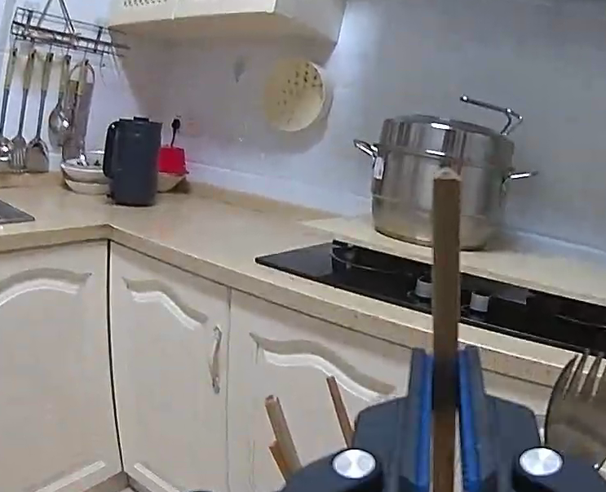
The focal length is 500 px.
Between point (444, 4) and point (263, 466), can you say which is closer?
point (263, 466)

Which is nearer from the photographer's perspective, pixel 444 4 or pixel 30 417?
pixel 30 417

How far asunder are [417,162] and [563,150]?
0.444 metres

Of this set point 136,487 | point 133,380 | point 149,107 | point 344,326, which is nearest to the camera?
point 344,326

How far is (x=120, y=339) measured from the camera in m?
1.161

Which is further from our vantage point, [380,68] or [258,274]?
[380,68]

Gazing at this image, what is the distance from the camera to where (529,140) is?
1117mm

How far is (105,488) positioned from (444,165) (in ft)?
4.036

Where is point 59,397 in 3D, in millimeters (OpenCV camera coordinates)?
(-609, 352, 1077)

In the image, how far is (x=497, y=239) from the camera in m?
1.106

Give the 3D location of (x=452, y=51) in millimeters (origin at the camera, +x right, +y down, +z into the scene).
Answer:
(371, -512, 1202)

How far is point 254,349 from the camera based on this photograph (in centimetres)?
91.4

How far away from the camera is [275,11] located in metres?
1.142

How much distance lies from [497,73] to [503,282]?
63.2 cm

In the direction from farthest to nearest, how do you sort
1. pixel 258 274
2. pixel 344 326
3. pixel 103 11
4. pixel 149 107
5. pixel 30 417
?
pixel 149 107 → pixel 103 11 → pixel 30 417 → pixel 258 274 → pixel 344 326

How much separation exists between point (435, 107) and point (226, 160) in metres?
0.733

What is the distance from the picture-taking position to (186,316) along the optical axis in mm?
1008

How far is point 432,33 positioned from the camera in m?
1.227

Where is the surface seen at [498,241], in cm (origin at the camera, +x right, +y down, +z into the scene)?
(44.2, -0.9, 107.9)

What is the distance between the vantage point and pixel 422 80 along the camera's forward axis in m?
1.258

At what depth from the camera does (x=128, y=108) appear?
1712 millimetres

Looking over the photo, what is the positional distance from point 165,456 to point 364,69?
1.151 meters

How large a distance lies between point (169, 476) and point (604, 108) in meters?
1.414
